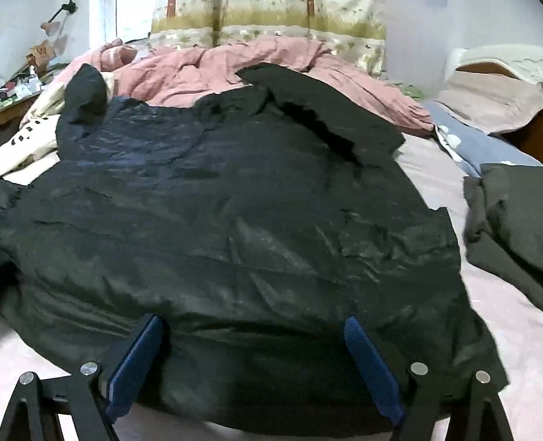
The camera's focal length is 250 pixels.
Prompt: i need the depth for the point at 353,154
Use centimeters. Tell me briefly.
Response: Depth: 28.2 centimetres.

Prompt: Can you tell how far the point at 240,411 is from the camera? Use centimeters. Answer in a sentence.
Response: The depth is 8.0 centimetres.

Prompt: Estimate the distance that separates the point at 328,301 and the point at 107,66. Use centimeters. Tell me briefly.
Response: Roughly 90.4 centimetres in a straight line.

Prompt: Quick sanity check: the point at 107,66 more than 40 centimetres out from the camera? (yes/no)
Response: yes

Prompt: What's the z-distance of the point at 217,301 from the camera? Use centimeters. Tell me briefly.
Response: Estimated at 11.2 centimetres.

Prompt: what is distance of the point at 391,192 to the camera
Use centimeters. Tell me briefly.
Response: Around 22.5 centimetres.

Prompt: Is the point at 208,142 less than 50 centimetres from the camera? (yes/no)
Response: yes

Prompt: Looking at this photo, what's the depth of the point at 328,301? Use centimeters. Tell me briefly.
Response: Around 11.8 centimetres.

